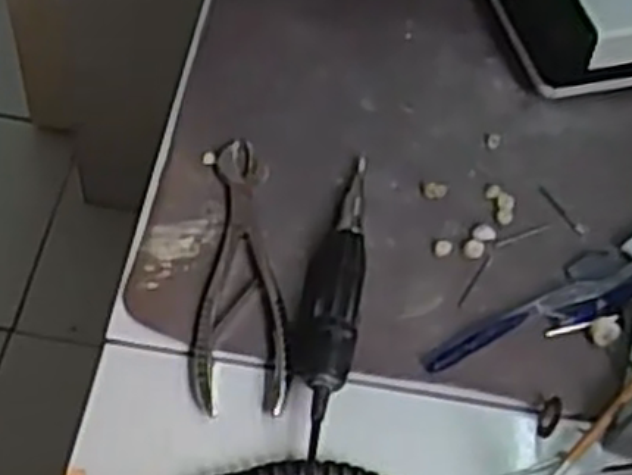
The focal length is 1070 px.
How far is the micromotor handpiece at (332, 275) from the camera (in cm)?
63.6
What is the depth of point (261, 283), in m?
0.65
